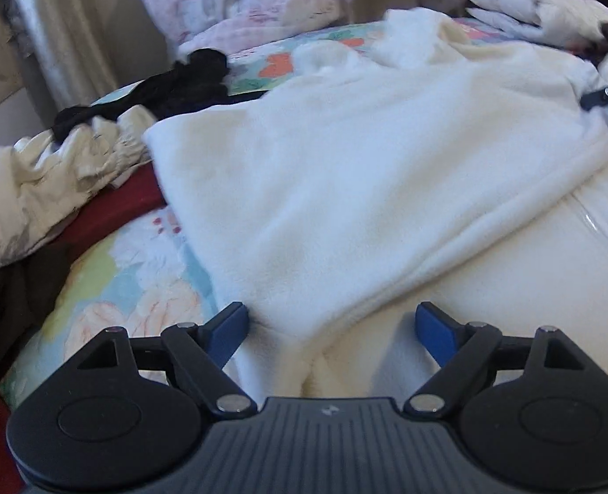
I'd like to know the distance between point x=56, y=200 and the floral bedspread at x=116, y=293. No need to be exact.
0.14 metres
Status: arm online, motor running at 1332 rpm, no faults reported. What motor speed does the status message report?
1332 rpm
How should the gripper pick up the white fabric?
pinch a folded edge and lift gently
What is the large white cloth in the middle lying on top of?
a bed with a flowery cover
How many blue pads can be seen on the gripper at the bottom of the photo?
two
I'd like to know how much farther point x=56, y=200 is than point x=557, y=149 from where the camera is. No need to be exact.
0.07 metres
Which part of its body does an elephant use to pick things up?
An elephant uses its trunk to pick things up.
